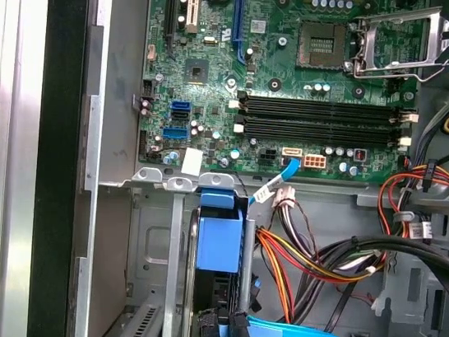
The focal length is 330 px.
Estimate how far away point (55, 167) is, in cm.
14.9
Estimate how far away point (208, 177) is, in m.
0.161
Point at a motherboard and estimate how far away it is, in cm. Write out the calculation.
Position in the image: (250, 84)
Endpoints: (143, 74), (416, 92)
Apparent size = √((416 - 143)² + (92 - 74)²) = 274 px
Actual size ≈ 24.8 cm
Distance = focal length × actual size / apparent size = 330 × 24.8 / 274 = 29.9 cm
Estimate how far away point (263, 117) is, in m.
0.295
